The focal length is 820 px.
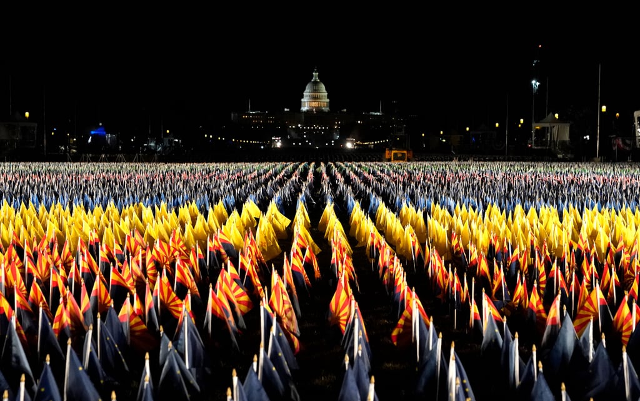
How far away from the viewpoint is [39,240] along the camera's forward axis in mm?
13492

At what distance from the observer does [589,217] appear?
1454cm

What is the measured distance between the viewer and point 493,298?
9750 mm

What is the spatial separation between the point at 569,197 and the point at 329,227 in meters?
8.73

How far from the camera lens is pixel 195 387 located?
6.35 metres

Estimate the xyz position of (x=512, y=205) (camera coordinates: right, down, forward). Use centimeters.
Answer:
(441, 11, 1886)

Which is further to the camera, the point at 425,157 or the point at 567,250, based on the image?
the point at 425,157

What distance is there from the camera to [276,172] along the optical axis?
40875 mm

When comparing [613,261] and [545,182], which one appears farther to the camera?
[545,182]

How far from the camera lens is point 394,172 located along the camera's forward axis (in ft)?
122

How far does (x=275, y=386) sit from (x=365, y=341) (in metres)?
1.32

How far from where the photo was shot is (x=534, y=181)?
28.8m

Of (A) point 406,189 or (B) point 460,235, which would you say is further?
(A) point 406,189

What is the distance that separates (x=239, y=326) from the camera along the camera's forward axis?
8.61 meters

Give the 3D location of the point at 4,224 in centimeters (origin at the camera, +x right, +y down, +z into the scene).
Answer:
(-520, 40, 1352)

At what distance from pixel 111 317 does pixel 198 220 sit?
7.13 m

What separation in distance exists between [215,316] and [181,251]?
14.9ft

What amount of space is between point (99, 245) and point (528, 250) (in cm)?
641

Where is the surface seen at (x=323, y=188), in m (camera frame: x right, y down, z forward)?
(0.12, -0.41, 28.97)

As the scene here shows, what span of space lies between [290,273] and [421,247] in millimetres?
4221

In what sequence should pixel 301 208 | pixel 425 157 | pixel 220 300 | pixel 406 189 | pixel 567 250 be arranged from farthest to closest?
1. pixel 425 157
2. pixel 406 189
3. pixel 301 208
4. pixel 567 250
5. pixel 220 300

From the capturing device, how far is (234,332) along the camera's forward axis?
8195 millimetres

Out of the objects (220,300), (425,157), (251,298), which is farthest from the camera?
(425,157)
